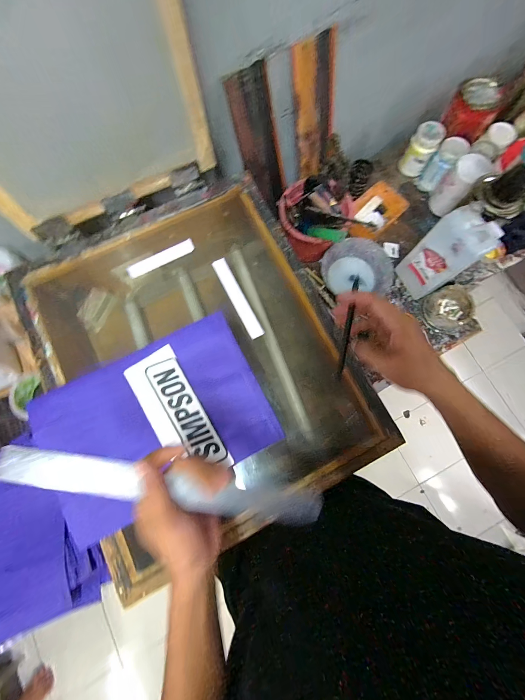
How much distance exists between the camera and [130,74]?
1.263 ft

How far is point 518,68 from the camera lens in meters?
0.669

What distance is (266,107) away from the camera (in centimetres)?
53.7

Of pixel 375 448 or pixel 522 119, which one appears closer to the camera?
pixel 375 448

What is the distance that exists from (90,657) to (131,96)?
79.01 inches

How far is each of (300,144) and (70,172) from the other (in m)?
0.463

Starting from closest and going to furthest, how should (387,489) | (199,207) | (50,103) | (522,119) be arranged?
1. (50,103)
2. (199,207)
3. (522,119)
4. (387,489)

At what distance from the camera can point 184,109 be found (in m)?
0.426

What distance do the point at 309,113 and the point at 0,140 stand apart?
0.534 meters

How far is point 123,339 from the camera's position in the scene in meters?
0.627

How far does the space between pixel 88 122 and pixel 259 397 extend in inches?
19.50

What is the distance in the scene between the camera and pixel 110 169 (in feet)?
1.493

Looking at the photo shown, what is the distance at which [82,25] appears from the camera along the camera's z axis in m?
0.338

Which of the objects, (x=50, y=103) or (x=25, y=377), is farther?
(x=25, y=377)

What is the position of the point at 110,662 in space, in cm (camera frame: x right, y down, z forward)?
(-69.9, 144.0, 124.8)

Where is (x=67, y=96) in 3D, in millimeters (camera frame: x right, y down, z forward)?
(-272, -353, 377)

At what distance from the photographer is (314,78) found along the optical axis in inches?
20.60

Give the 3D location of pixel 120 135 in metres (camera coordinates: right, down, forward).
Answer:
(-0.225, -0.341, 0.430)

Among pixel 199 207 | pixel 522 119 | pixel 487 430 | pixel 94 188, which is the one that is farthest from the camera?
pixel 522 119

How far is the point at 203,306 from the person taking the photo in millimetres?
606

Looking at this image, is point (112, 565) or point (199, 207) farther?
point (199, 207)

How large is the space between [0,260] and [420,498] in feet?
5.535

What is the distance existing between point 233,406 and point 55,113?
50.0 centimetres
